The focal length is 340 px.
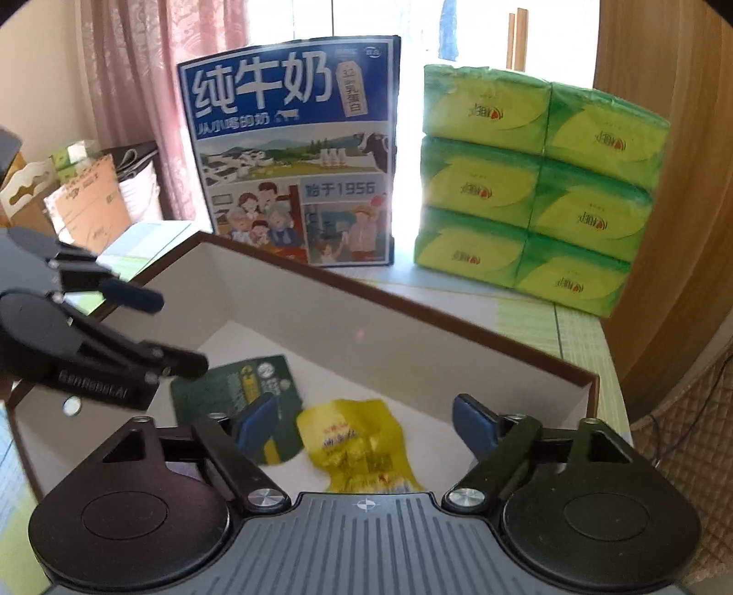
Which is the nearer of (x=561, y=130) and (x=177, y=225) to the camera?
(x=561, y=130)

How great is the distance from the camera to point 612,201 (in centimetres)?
26.8

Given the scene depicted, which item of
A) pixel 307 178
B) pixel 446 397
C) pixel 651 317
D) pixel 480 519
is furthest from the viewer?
pixel 651 317

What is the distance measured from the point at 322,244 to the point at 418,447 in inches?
10.24

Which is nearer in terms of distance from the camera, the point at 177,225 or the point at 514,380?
the point at 514,380

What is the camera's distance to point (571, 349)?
0.326 meters

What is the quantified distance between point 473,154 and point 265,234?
0.254 m

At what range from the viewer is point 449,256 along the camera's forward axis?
401 millimetres

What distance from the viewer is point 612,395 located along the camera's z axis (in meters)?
0.280

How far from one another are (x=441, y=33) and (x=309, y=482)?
52.92 inches

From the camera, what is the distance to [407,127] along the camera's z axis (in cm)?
33.5

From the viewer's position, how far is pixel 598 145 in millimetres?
245

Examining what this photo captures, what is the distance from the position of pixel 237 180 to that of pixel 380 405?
0.918 ft

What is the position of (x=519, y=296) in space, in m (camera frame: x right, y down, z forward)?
(0.189, -0.025, 0.390)

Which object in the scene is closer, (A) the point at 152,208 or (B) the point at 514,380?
(B) the point at 514,380

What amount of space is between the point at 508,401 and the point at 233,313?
0.280 m

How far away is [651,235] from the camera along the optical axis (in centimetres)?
38.7

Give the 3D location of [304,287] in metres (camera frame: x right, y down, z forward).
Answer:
(-0.045, -0.022, 0.256)

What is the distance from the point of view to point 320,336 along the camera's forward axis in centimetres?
29.1

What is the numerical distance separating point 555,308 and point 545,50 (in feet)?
1.913

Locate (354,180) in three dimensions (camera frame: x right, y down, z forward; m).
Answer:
(-0.011, -0.147, 0.351)

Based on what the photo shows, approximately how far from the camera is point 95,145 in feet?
2.966

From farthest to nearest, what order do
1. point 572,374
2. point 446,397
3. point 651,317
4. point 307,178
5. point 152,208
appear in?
point 152,208 → point 651,317 → point 307,178 → point 446,397 → point 572,374
